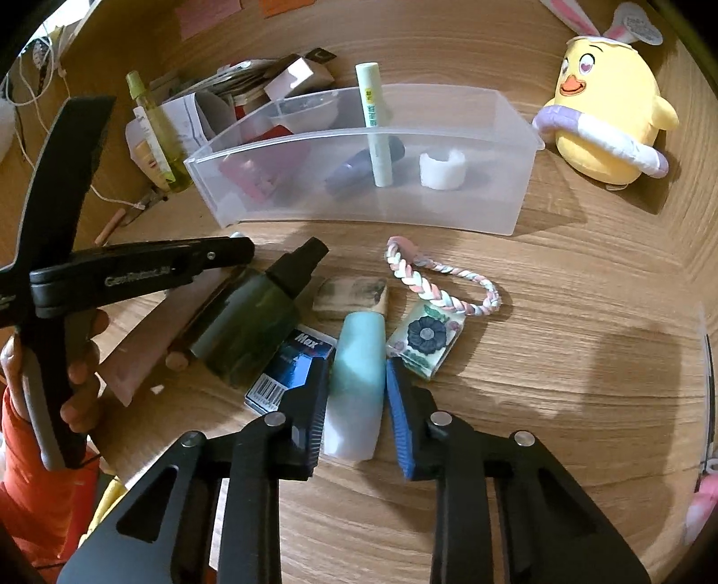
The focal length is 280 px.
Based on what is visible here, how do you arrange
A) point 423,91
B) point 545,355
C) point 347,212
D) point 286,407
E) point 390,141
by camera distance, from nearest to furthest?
point 286,407, point 545,355, point 390,141, point 347,212, point 423,91

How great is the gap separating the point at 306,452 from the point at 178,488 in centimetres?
3.7

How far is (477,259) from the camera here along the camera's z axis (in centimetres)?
16.3

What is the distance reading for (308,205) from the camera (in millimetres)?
201

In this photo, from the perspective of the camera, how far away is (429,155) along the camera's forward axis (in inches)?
5.53

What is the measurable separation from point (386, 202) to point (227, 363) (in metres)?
0.141

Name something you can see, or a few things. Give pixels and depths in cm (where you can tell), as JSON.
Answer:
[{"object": "pale blue tube", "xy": [359, 377], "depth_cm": 11.1}, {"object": "dark green spray bottle", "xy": [251, 324], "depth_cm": 12.8}, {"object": "braided band", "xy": [440, 287]}]

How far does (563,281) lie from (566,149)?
0.172m

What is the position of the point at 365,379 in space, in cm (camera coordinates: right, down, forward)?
(0.5, 3.4, 11.0)

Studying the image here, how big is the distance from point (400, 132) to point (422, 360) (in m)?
0.120

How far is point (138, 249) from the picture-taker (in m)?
0.089

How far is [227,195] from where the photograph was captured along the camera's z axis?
20.8 centimetres

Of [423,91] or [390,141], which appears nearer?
[390,141]

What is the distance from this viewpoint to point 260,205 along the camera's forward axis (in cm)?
21.3

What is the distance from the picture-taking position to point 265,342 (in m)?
0.133

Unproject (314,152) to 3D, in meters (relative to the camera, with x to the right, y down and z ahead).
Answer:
(-0.025, -0.093, 0.158)

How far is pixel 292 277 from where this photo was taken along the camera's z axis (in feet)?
0.476
